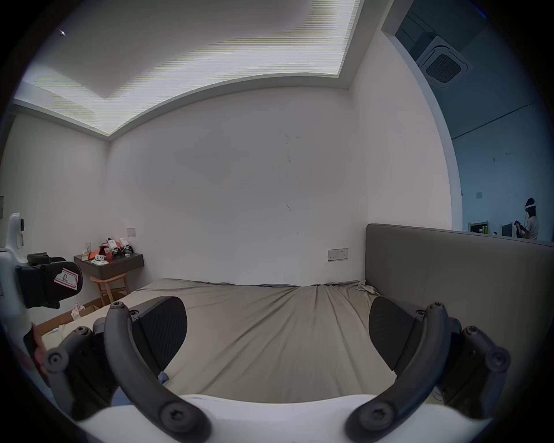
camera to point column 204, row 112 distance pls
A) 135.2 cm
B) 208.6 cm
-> A
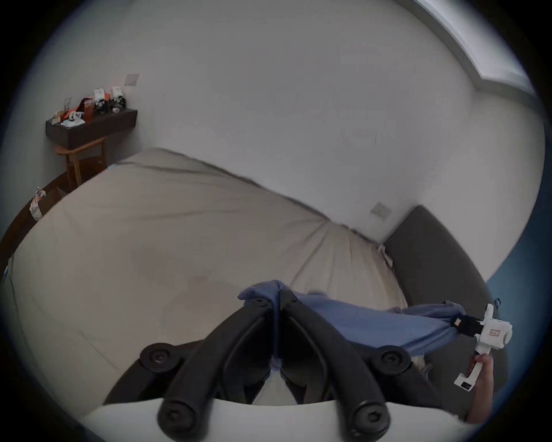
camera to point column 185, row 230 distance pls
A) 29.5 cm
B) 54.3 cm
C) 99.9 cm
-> B
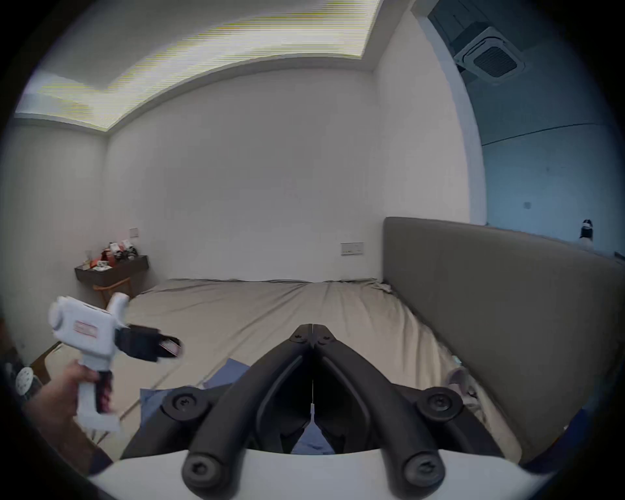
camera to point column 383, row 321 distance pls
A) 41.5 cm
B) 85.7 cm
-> B
